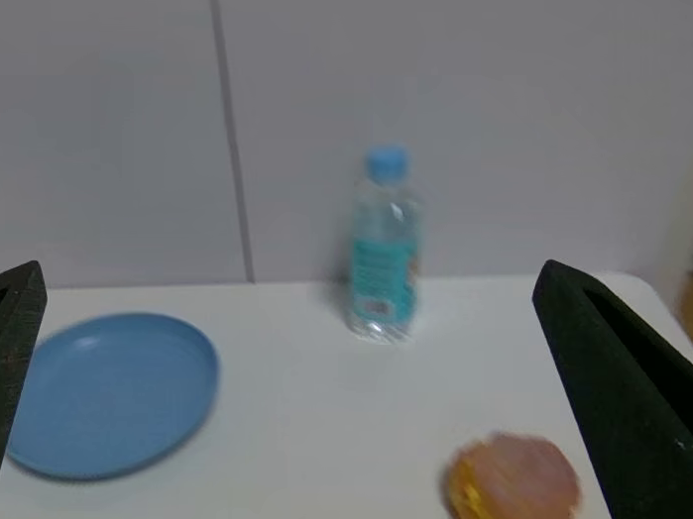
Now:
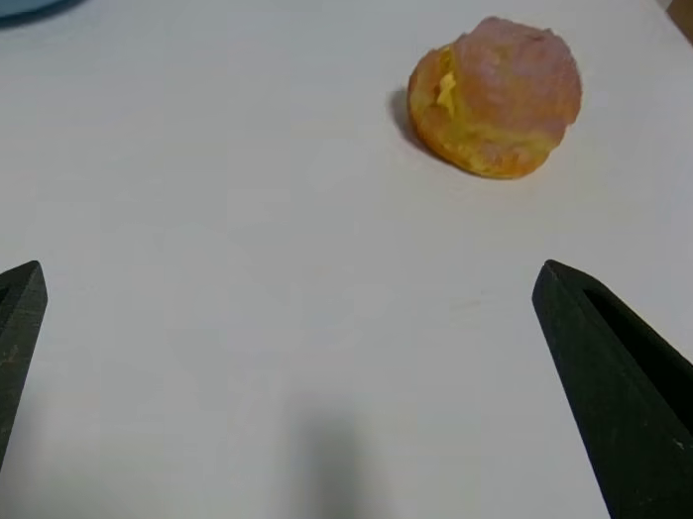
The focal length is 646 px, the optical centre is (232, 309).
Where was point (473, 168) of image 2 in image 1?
out of view
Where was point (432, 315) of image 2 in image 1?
out of view
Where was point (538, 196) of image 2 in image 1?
out of view
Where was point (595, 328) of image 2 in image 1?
on the gripper
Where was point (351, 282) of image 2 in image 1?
out of view
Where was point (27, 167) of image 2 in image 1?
out of view
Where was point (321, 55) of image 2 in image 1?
[380, 439]
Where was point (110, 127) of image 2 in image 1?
out of view
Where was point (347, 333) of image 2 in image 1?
out of view
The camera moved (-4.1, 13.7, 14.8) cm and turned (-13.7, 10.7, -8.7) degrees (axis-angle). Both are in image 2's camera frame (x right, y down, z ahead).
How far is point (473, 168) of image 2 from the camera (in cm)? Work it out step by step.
In image 1: out of view, so can't triangulate
Depth by eye ≈ 31.5 cm
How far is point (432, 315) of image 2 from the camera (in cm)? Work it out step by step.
In image 1: out of view, so can't triangulate
Depth by eye ≈ 25.1 cm
